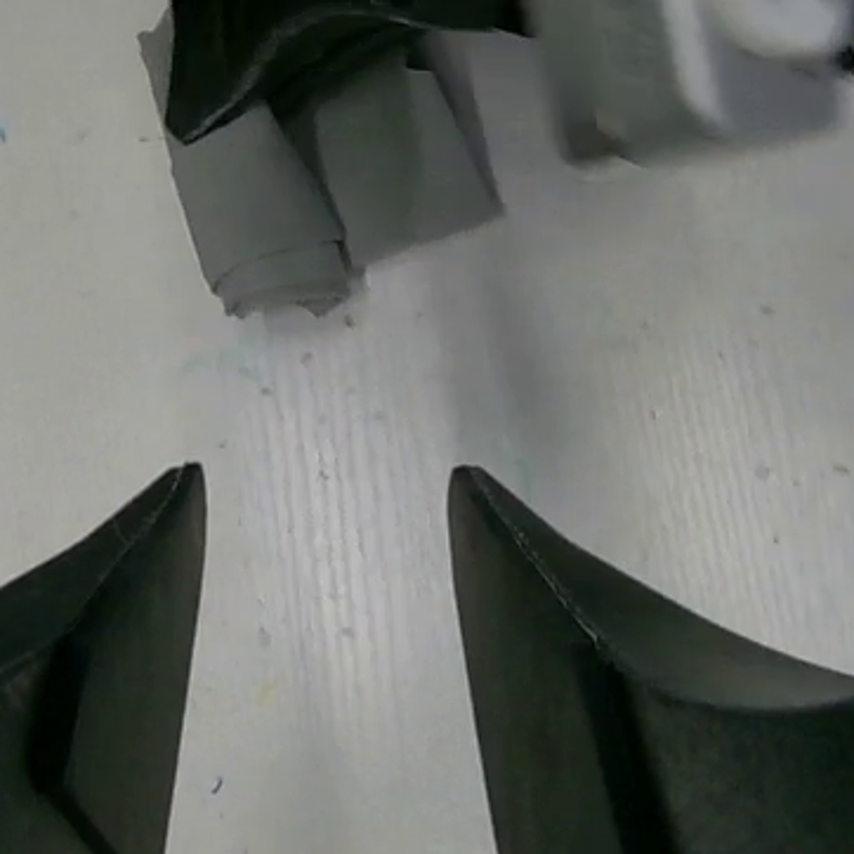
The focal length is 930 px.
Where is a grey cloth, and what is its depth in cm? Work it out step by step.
Location: (378, 173)
Opposite edges: (194, 244), (480, 134)
Apparent span = √((480 − 194)² + (244 − 134)²) = 306 px
Actual span ≈ 8.5 cm
Depth = focal length × actual span ÷ apparent span = 930 × 8.5 ÷ 306 = 25.8 cm
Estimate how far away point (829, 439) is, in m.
0.237
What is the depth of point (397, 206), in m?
0.260
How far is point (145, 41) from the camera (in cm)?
28.1
